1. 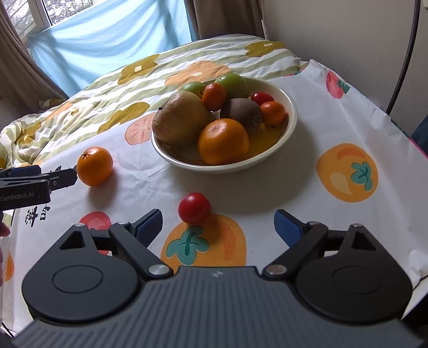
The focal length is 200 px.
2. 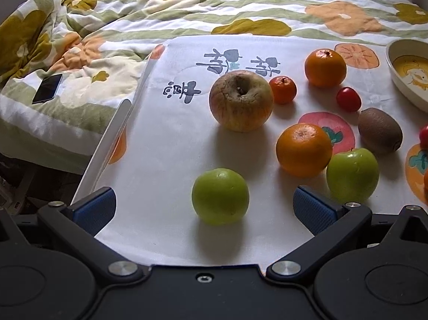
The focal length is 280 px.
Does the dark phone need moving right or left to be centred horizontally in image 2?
right

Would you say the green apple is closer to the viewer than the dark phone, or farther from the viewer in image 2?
closer

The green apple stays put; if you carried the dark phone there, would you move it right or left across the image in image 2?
right

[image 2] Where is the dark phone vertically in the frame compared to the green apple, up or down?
up

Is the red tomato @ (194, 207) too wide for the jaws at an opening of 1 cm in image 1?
yep

